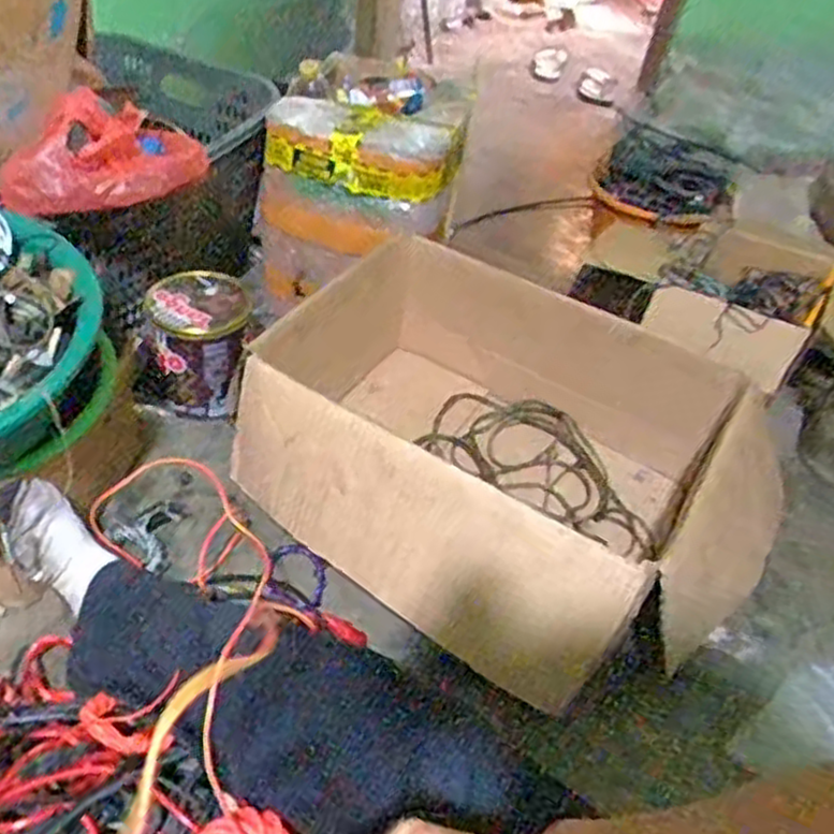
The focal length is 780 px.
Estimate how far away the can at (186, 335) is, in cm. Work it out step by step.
Endpoints: (192, 270), (192, 418)
True size ≈ 21.1 cm
Size in the image = 418 - 270 = 148 px
Distance = focal length × true size / size in the image = 780 × 21.1 / 148 = 111.2 cm
